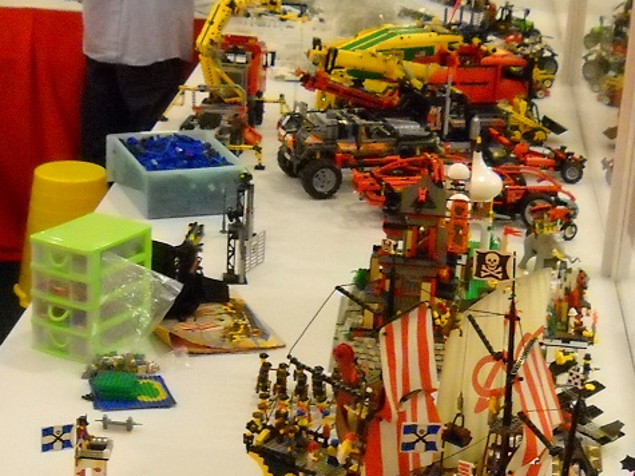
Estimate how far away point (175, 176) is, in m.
3.891
